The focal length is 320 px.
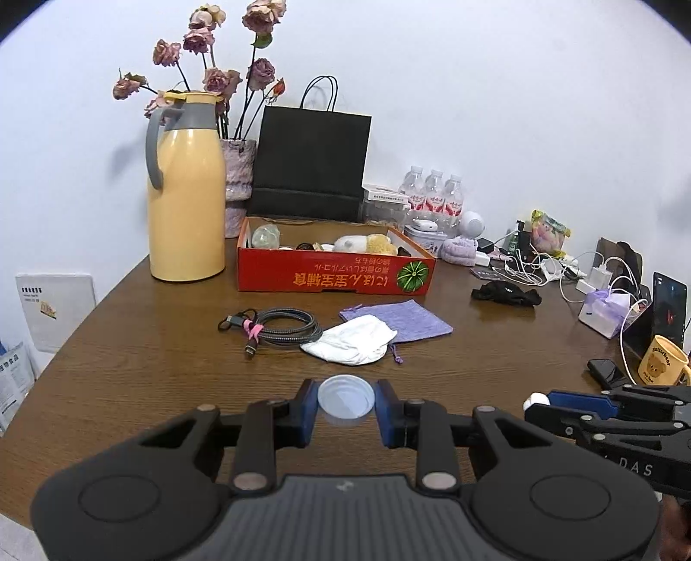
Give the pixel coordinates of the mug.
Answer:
(663, 367)

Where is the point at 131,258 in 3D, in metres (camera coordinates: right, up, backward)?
(-0.622, 0.154, -0.769)

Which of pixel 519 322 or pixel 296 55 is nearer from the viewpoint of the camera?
pixel 519 322

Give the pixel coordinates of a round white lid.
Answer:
[344,396]

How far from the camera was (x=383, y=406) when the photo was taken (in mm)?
113

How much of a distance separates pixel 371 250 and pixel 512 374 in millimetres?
367

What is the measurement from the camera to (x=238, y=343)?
0.351 meters

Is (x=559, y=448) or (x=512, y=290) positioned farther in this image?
(x=512, y=290)

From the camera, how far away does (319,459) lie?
0.231 meters

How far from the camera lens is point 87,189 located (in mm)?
649

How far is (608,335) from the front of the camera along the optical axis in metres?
0.506

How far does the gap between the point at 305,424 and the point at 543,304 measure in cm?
67.9

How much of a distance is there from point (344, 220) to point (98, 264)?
752 millimetres

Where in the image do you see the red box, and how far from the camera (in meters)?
(333, 272), 0.485 meters

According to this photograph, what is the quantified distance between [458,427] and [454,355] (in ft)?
1.042

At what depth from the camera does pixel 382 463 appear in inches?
9.24

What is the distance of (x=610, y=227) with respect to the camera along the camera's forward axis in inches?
38.32

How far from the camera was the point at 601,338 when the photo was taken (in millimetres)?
503

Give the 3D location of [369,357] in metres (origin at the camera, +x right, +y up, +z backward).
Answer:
(0.026, -0.050, -0.347)

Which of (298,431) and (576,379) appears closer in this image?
(298,431)
